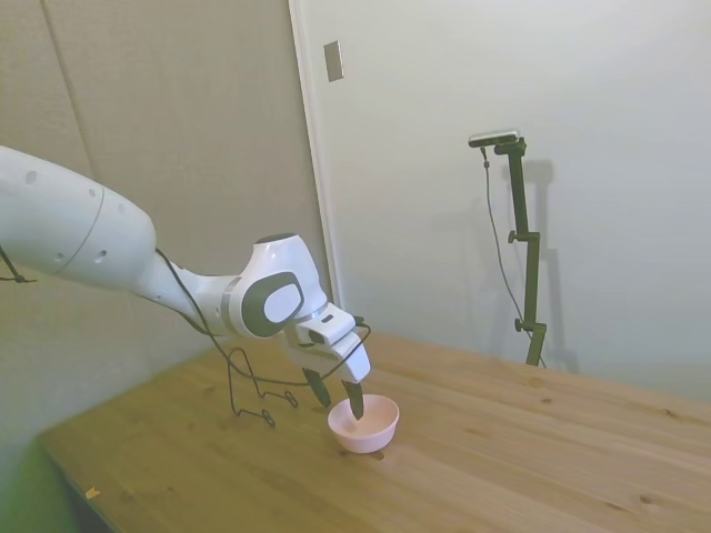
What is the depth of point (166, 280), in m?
0.620
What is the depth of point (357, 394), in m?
0.749
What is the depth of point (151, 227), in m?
0.504
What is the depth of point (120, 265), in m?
0.467
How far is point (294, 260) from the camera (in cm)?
67.2
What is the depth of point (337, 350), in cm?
67.7
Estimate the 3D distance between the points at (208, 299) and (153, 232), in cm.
17.2
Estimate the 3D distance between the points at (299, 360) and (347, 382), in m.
0.113
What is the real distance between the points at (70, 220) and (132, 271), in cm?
8.4
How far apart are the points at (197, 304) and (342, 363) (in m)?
0.243
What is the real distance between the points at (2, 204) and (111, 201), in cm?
9.3
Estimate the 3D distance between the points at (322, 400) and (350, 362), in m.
0.184
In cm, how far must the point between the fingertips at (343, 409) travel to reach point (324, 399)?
4.3
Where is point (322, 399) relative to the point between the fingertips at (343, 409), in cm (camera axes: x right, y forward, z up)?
-4.0, 1.7, 1.3
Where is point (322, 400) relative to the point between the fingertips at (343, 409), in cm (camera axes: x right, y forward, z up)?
-4.0, 1.8, 1.1
